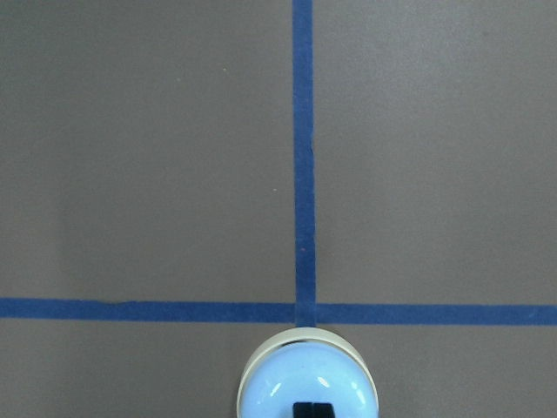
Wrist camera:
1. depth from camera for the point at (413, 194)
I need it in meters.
0.197 m.
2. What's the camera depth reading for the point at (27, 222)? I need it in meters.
0.201 m.
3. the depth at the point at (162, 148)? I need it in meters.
0.200 m.
